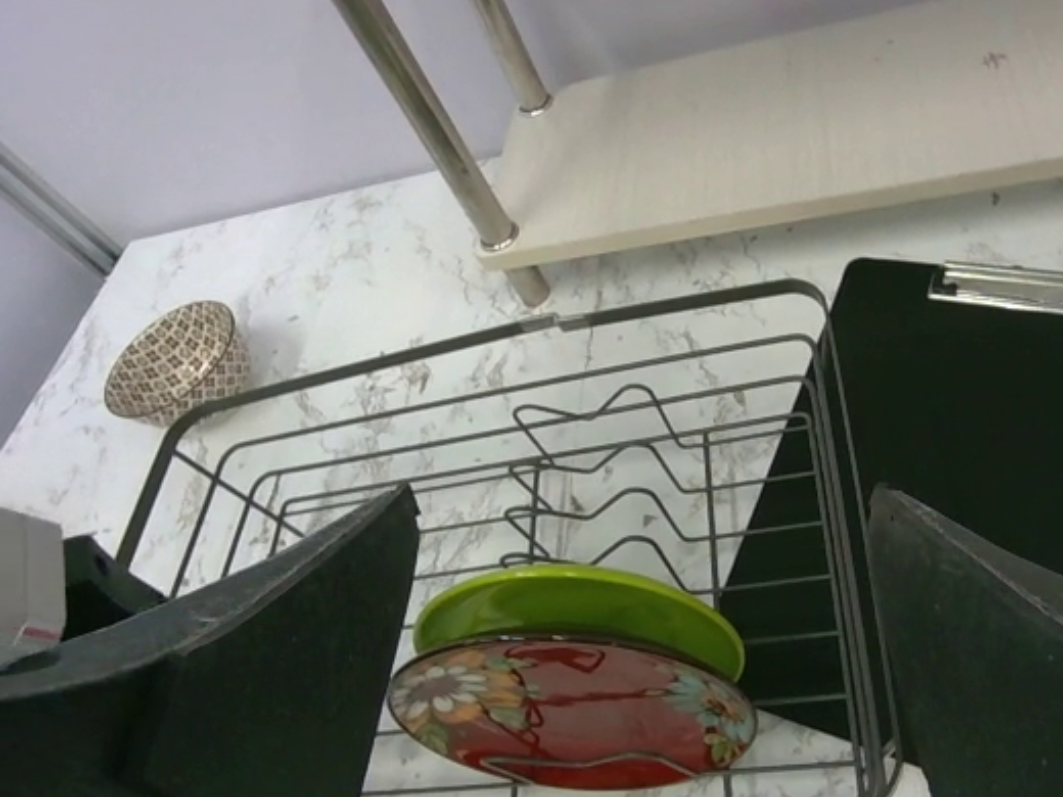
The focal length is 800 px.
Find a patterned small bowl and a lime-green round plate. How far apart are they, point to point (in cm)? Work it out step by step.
Patterned small bowl: at (189, 358), depth ≈ 65.1 cm
Lime-green round plate: at (528, 597), depth ≈ 31.7 cm
Offset in the image plane ≈ 34.9 cm
Depth offset = 65.1 - 31.7 = 33.4 cm
Total distance = sqrt(offset in the image plane^2 + depth offset^2) = sqrt(34.9^2 + 33.4^2) = 48.3 cm
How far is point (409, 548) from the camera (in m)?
0.146
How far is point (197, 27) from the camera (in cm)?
68.0
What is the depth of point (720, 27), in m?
0.643
